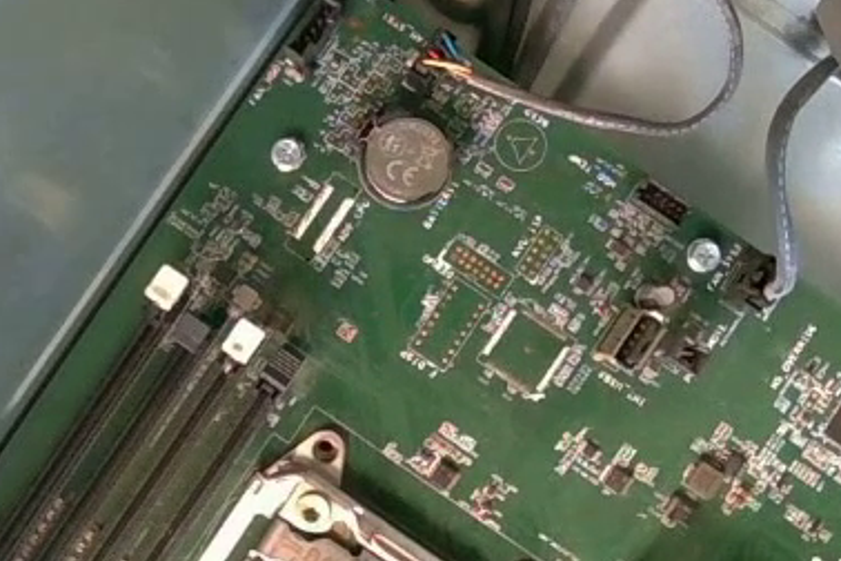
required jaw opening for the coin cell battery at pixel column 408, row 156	2 cm
